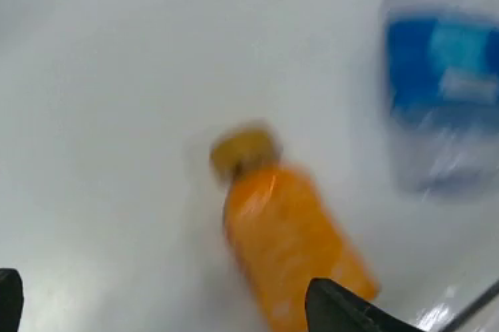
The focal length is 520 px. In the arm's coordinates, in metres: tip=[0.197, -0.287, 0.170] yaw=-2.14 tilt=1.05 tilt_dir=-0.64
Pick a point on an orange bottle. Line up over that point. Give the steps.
Orange bottle: at (286, 242)
Going straight down, the gripper lands at: (140, 299)
Gap right in the picture ≈ 0.071 m
Gap up in the picture ≈ 0.029 m
Picture right, in the arm's axes = (cos(yaw), sin(yaw)) = (cos(-2.14), sin(-2.14)) = (-0.539, -0.842)
Picture up, in the arm's axes = (-sin(yaw), cos(yaw)) = (0.842, -0.539)
Move = gap right × picture right + gap up × picture up = 0.071 × (-0.539, -0.842) + 0.029 × (0.842, -0.539) = (-0.014, -0.075) m
Goal = tip + move = (0.197, -0.287) + (-0.014, -0.075) = (0.183, -0.362) m
Length of the move = √((-0.014)² + (-0.075)²) = 0.076 m
Lined up before moving (within 0.02 m)? 0.076 ≥ 0.02, so no
